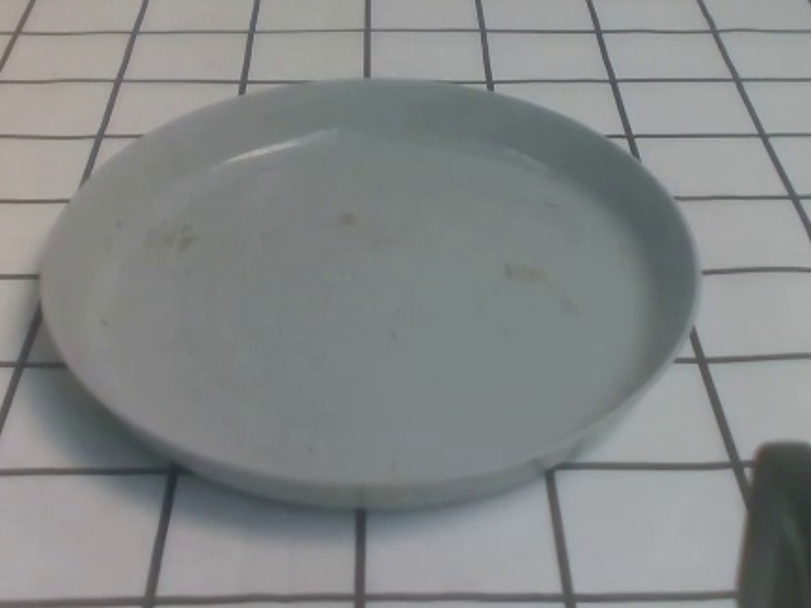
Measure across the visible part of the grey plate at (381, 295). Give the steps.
Physical size ≈ 19.0 cm
Opposite edges: (41, 294), (696, 294)
Size in the image = 696 - 41 = 655 px
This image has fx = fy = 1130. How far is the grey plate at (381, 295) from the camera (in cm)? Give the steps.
Distance from the camera = focal length · physical size / size in the image = 1130 · 19.0 / 655 = 32.8 cm
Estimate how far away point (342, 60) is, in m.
0.47
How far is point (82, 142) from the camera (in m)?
0.42
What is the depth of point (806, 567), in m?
0.09
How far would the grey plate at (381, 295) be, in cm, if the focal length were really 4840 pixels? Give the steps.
Distance from the camera = focal length · physical size / size in the image = 4840 · 19.0 / 655 = 140.4 cm
